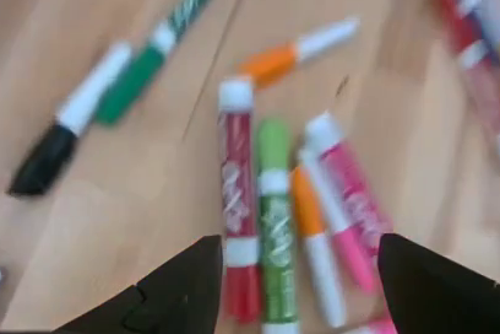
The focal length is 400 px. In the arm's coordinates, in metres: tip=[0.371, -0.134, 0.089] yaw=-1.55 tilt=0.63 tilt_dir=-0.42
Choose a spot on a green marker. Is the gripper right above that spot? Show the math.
Green marker: at (274, 225)
Where the gripper would land: (235, 262)
Gap right in the image ~ 0.020 m
Gap up in the image ~ 0.019 m
Image right, in the arm's axes = (cos(yaw), sin(yaw)) = (cos(-1.55), sin(-1.55)) = (0.021, -1.000)
Image up, in the arm's axes = (-sin(yaw), cos(yaw)) = (1.000, 0.021)
Move = gap right * image right + gap up * image up = 0.020 * (0.021, -1.000) + 0.019 * (1.000, 0.021) = (0.019, -0.020) m
Goal = tip + move = (0.371, -0.134) + (0.019, -0.020) = (0.390, -0.154) m
Length of the move = sqrt(0.019**2 + (-0.020)**2) = 0.028 m
Lined up (within 0.02 m)? 0.028 >= 0.02, so no
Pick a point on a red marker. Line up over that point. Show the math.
Red marker: at (238, 194)
Where the gripper would land: (235, 262)
Gap right in the image ~ 0.001 m
Gap up in the image ~ 0.034 m
Image right, in the arm's axes = (cos(yaw), sin(yaw)) = (cos(-1.55), sin(-1.55)) = (0.021, -1.000)
Image up, in the arm's axes = (-sin(yaw), cos(yaw)) = (1.000, 0.021)
Move = gap right * image right + gap up * image up = 0.001 * (0.021, -1.000) + 0.034 * (1.000, 0.021) = (0.034, 0.000) m
Goal = tip + move = (0.371, -0.134) + (0.034, 0.000) = (0.405, -0.134) m
Length of the move = sqrt(0.034**2 + 0.000**2) = 0.034 m
Lined up before the move (within 0.02 m)? 0.034 >= 0.02, so no
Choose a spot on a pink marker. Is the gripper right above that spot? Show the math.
Pink marker: at (352, 194)
Where the gripper would land: (235, 262)
Gap right in the image ~ 0.065 m
Gap up in the image ~ 0.038 m
Image right, in the arm's axes = (cos(yaw), sin(yaw)) = (cos(-1.55), sin(-1.55)) = (0.021, -1.000)
Image up, in the arm's axes = (-sin(yaw), cos(yaw)) = (1.000, 0.021)
Move = gap right * image right + gap up * image up = 0.065 * (0.021, -1.000) + 0.038 * (1.000, 0.021) = (0.039, -0.064) m
Goal = tip + move = (0.371, -0.134) + (0.039, -0.064) = (0.410, -0.198) m
Length of the move = sqrt(0.039**2 + (-0.064)**2) = 0.075 m
Lined up (within 0.02 m)? 0.075 >= 0.02, so no
